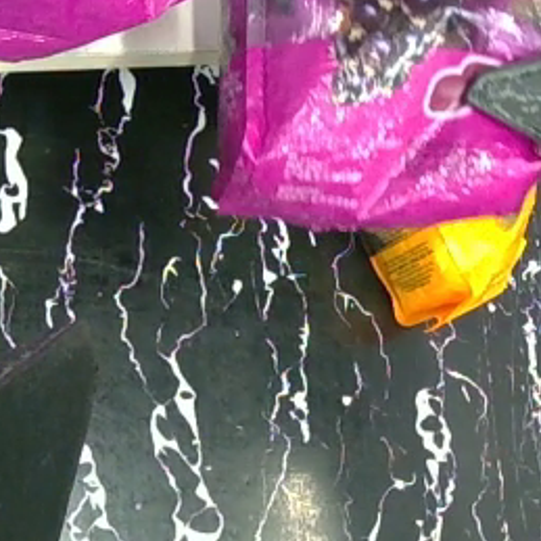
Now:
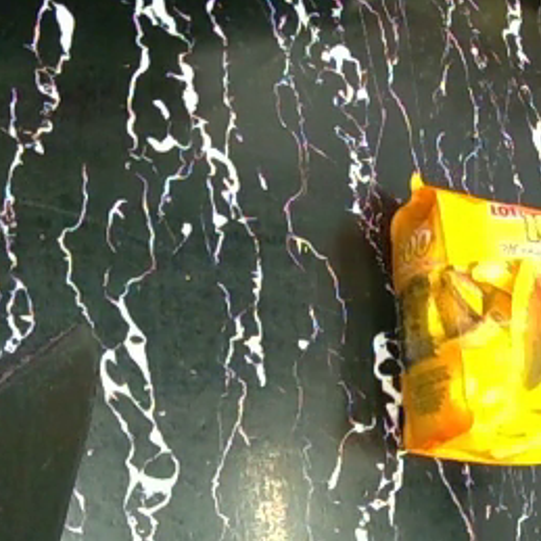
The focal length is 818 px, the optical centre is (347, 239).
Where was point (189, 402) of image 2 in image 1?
[234, 457]
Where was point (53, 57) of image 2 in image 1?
[115, 118]
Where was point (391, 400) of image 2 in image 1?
[432, 456]
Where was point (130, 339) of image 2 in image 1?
[180, 394]
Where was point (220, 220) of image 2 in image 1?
[270, 277]
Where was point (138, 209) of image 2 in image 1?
[192, 267]
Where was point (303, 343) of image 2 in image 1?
[347, 399]
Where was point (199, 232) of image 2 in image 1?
[249, 289]
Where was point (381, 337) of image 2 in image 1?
[423, 393]
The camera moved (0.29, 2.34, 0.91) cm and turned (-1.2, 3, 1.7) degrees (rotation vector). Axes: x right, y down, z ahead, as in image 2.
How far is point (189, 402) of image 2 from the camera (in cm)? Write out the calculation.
Match in image 1: (234, 457)
Lens distortion: small
Corrected for the turn = (234, 457) rotated by (1.2, -3, -1.7) degrees = (197, 444)
Parallax in y = 444 - 402 = 42 px
Pixels from centre = 444 - 239 = 205 px
Depth = (focal length × move down - pixels from centre × move ahead) / parallax = (818 × 2.34 - 205 × 0.91) / 42 = (1914.12 - 186.55) / 42 = 1727.57 / 42 = 41.1 cm
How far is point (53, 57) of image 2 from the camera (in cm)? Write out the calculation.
Match in image 1: (115, 118)
Lens distortion: small
Corrected for the turn = (115, 118) rotated by (1.2, -3, -1.7) degrees = (63, 106)
Parallax in y = 106 - 57 = 49 px
Pixels from centre = 106 - 239 = -133 px
Depth = (focal length × move down - pixels from centre × move ahead) / parallax = (818 × 2.34 - (-133) × 0.91) / 49 = (1914.12 - (-121.03)) / 49 = 2035.15 / 49 = 41.5 cm
